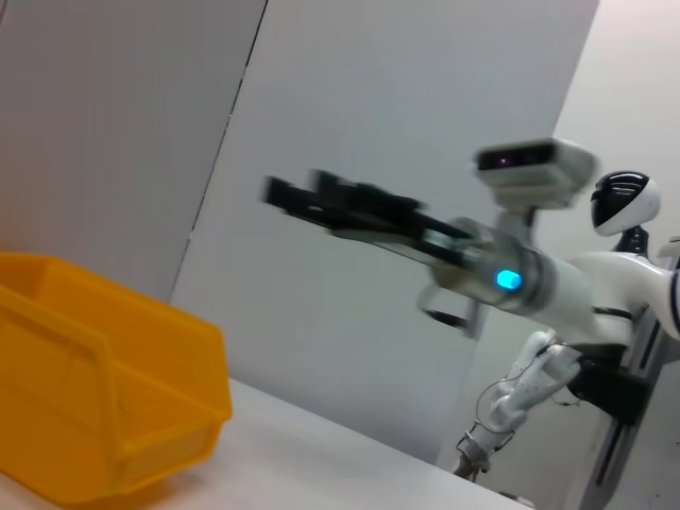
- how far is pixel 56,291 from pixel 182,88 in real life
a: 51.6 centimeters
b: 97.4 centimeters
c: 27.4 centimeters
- c
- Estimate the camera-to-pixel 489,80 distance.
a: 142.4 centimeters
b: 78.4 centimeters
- b
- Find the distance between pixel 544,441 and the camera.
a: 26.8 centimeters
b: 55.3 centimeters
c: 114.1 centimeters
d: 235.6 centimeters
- d
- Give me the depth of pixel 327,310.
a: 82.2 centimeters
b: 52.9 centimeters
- a
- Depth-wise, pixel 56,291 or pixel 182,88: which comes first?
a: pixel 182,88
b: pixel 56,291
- b
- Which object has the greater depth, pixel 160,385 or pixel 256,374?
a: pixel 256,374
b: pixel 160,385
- a
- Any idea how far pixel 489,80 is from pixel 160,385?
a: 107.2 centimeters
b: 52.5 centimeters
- b
